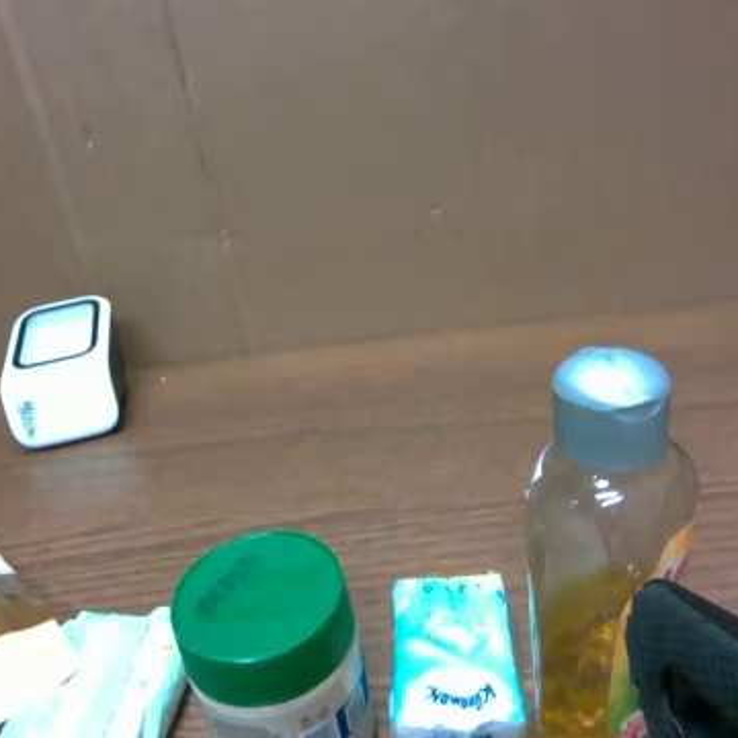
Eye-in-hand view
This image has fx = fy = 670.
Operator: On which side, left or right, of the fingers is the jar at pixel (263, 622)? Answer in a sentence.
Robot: Aligning the TCP with the jar at pixel (263, 622) requires a shift to the left.
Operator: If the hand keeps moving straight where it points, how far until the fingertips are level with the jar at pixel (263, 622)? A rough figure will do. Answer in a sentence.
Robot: The fingertips would draw even with the jar at pixel (263, 622) after a forward move of 10 centimeters.
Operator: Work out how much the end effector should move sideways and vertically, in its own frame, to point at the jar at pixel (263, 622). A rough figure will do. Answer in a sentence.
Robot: The alignment correction needed for the jar at pixel (263, 622) in the tool frame is 2 centimeters left and 10 centimeters down.
